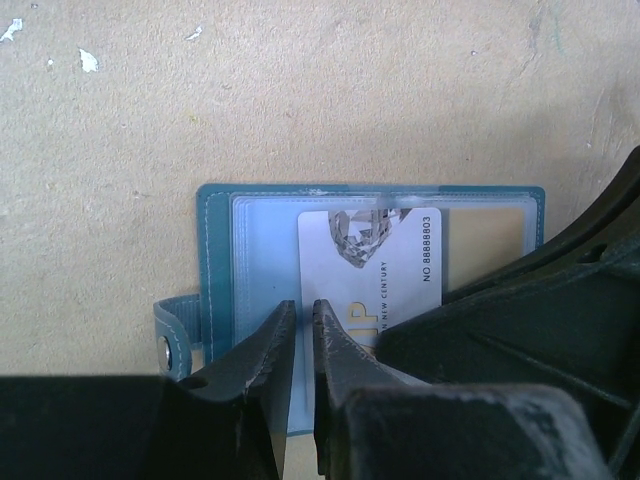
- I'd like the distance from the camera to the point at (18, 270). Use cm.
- 12.9 cm
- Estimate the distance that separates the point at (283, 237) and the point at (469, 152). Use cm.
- 9.3 cm
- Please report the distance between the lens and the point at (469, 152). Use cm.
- 17.5 cm
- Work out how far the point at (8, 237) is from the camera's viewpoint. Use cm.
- 12.7 cm
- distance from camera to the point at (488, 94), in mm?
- 175 mm
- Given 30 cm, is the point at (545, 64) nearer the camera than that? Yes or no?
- Yes
